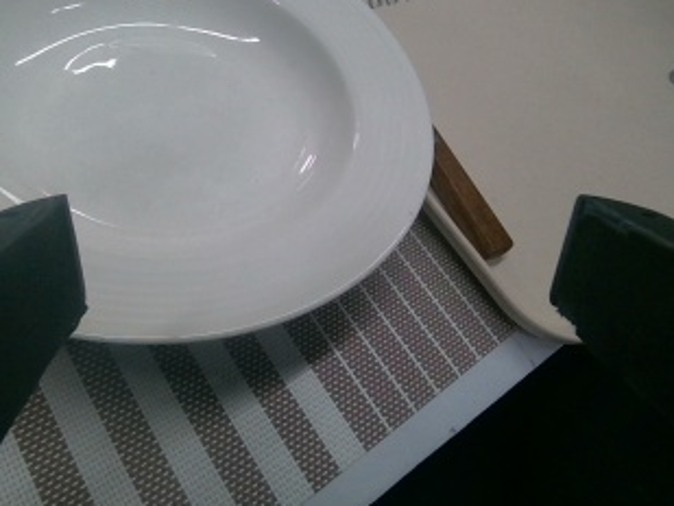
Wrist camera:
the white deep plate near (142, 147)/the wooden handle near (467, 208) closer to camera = The white deep plate
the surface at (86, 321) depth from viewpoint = 118 mm
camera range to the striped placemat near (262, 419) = 152 mm
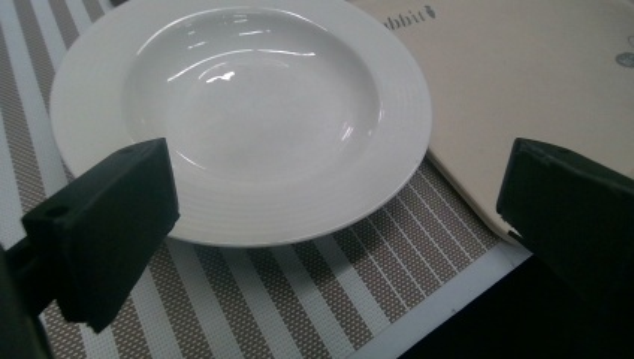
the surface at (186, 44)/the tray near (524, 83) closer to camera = The surface at (186, 44)
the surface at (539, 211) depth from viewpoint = 75 mm
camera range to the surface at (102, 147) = 159 mm
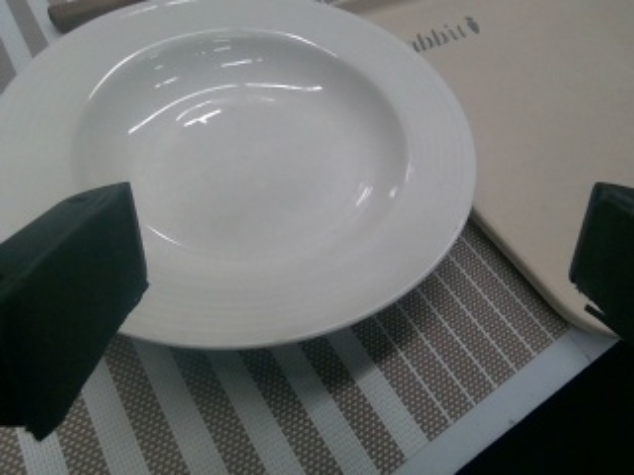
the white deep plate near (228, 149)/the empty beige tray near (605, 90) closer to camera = The white deep plate
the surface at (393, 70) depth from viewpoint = 230 mm
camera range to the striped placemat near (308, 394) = 164 mm
